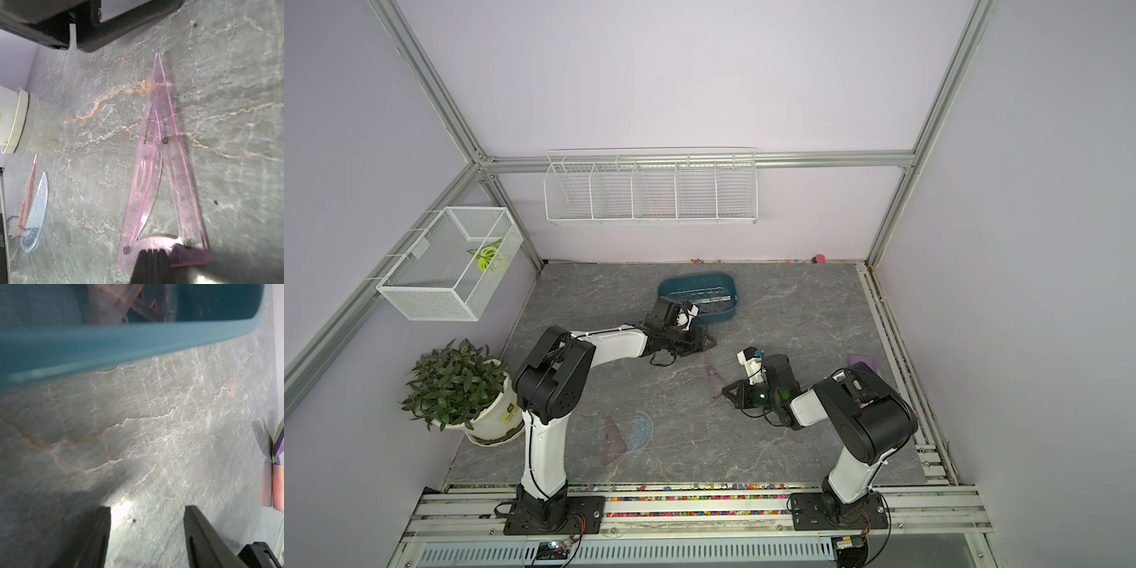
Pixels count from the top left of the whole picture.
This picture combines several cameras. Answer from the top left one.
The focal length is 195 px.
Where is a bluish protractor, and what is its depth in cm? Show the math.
Position in the image: (37, 211)
Opposite edges: (25, 252), (48, 183)
Size in pixels = √((48 - 25)² + (252 - 183)²) = 73 px
Physical size ≈ 9.7 cm
Distance = focal length · physical size / size in pixels = 195 · 9.7 / 73 = 25.9 cm
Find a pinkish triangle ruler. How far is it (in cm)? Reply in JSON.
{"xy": [168, 169], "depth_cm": 11.2}
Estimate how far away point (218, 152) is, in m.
0.093
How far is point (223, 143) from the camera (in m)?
0.091
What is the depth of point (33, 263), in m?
0.239
